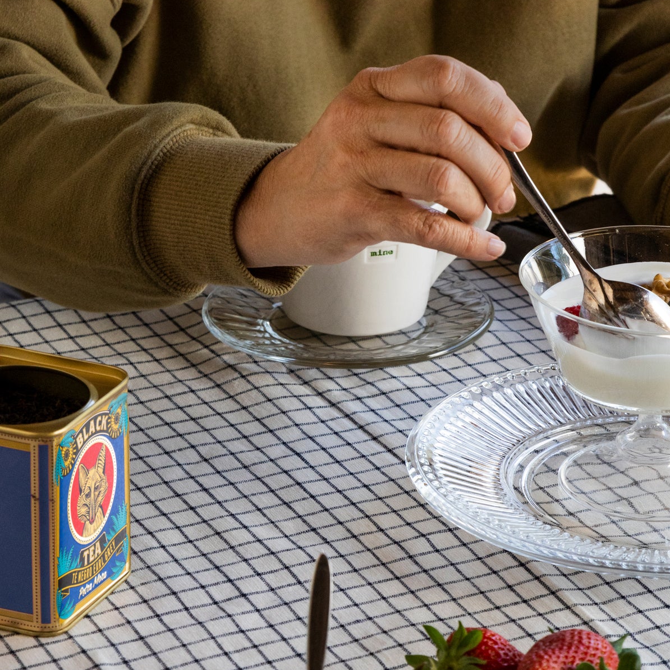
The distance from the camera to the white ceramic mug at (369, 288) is 873 mm.
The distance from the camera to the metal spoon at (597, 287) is 800 mm.
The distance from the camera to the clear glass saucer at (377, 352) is 883 mm.
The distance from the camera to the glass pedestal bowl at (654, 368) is 751 mm.
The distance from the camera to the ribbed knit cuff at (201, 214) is 785 mm.
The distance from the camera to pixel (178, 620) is 687 mm.
